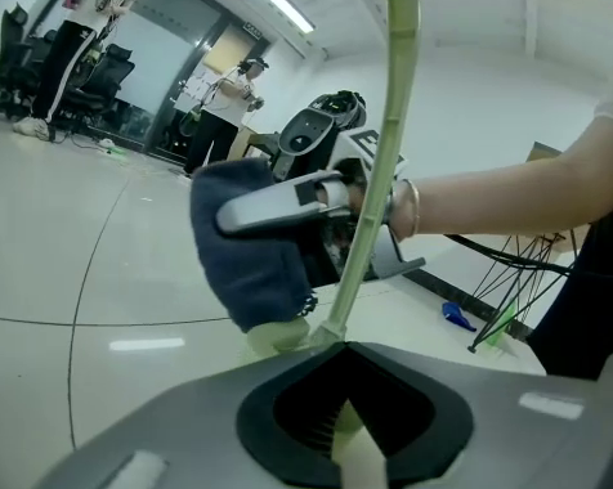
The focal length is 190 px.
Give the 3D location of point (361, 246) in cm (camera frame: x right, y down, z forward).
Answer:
(3.6, 0.1, 12.4)

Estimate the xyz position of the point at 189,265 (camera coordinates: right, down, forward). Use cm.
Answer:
(-24.0, 4.2, 37.8)

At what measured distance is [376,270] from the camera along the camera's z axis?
161mm

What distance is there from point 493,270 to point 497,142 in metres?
1.09

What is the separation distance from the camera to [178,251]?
40.9cm

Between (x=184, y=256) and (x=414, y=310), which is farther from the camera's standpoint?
(x=414, y=310)

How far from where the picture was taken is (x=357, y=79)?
2.12 m

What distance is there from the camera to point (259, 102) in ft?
5.99

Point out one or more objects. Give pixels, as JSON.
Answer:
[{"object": "cloth", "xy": [247, 252]}]

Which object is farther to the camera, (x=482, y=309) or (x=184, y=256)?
(x=482, y=309)

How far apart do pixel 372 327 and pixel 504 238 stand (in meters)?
1.38

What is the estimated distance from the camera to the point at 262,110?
2.86 meters

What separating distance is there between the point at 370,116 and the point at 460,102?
97.8 centimetres

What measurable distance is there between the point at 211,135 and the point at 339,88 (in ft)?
6.06

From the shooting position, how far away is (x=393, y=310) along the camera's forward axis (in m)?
0.59

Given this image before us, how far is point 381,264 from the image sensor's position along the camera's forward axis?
0.532ft

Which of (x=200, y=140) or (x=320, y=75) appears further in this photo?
(x=320, y=75)

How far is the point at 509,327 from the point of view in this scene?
84.0cm
